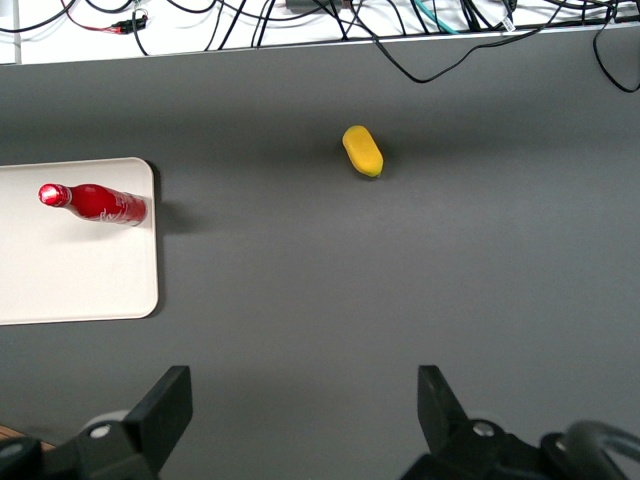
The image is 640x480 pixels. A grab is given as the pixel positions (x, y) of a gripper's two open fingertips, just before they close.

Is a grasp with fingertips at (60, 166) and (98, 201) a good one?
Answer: No

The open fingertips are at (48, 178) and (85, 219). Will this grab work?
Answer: Yes

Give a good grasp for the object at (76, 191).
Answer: [[59, 225], [73, 170]]

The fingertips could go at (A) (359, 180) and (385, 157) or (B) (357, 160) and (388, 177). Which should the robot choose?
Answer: A

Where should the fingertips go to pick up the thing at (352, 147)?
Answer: [[344, 164], [379, 145]]

